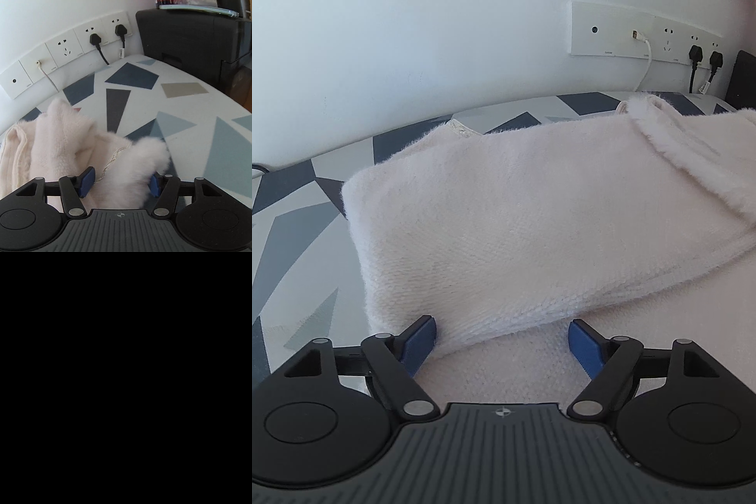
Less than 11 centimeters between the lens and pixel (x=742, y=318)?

no

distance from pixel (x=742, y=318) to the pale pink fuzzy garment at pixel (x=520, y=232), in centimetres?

17.5 centimeters

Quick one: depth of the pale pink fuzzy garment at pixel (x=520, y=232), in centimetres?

18.8 centimeters

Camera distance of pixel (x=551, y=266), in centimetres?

17.1 centimeters

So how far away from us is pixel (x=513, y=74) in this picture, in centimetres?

35.4 centimeters

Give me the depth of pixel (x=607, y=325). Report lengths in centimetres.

15.9 centimeters

